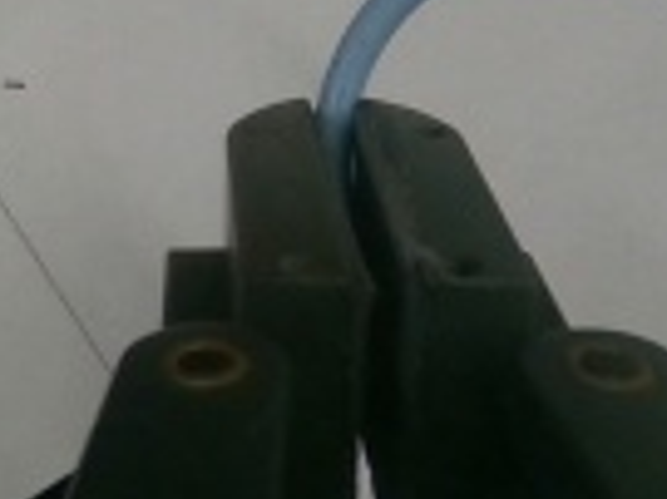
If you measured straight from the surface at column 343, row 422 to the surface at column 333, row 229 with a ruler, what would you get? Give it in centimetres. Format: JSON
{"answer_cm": 1.5}
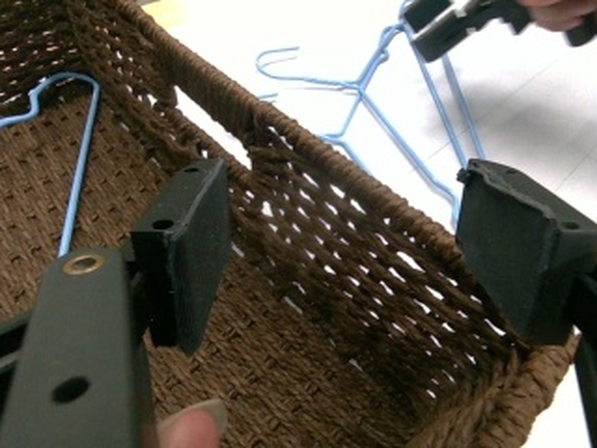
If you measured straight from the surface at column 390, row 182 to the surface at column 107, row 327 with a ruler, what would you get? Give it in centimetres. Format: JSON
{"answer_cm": 27.6}
